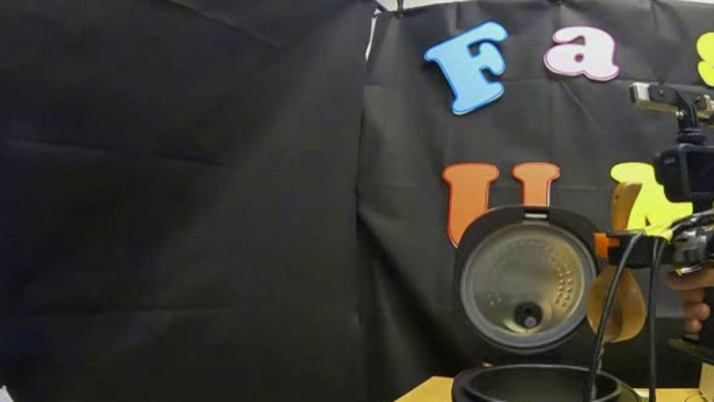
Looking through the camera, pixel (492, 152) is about 1.17 metres away.
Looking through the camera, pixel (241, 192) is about 1.02 metres away.
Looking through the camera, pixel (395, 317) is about 1.18 metres away.
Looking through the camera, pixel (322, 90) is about 1.23 metres away.
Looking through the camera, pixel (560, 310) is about 0.53 metres away.
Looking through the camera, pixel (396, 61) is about 1.37 metres away.
